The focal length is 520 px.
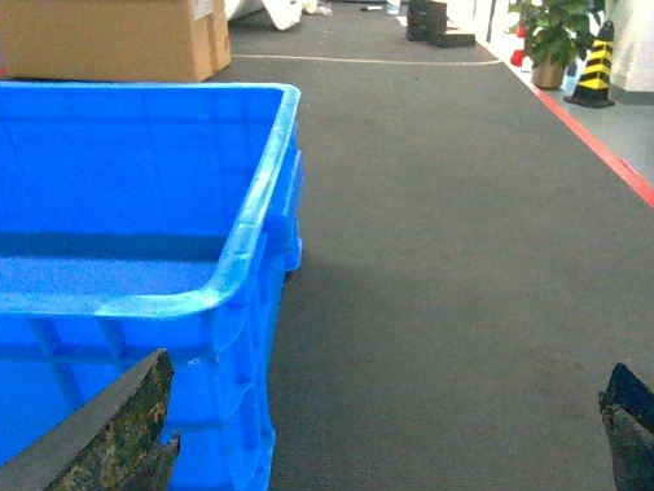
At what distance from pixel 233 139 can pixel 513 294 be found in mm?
302

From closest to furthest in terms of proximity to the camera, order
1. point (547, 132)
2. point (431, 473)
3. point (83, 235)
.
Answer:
1. point (431, 473)
2. point (83, 235)
3. point (547, 132)

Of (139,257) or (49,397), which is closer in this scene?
(49,397)

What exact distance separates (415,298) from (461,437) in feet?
0.515

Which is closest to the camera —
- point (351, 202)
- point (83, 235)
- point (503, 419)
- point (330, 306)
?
point (503, 419)

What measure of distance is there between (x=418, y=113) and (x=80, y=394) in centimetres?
89.7

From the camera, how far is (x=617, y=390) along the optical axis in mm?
96

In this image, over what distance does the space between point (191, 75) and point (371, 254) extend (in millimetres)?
777

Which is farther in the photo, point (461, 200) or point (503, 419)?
point (461, 200)

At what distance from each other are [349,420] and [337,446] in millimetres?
23

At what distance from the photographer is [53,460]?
69 millimetres

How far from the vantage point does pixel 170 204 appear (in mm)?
522

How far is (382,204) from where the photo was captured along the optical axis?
66.4cm

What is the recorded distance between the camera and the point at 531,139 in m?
0.893

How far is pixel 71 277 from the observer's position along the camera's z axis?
481mm

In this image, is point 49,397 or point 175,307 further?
point 49,397

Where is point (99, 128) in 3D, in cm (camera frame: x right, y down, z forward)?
(-21.2, -10.9, 48.3)

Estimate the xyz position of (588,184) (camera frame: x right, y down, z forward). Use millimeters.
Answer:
(371, -87, 729)

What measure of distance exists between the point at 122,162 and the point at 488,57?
4.265ft

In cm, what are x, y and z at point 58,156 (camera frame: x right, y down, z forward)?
(-25.8, -8.6, 50.0)

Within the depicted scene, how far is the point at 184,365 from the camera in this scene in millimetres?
218

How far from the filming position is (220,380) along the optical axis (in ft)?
0.776

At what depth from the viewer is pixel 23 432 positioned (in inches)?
9.55
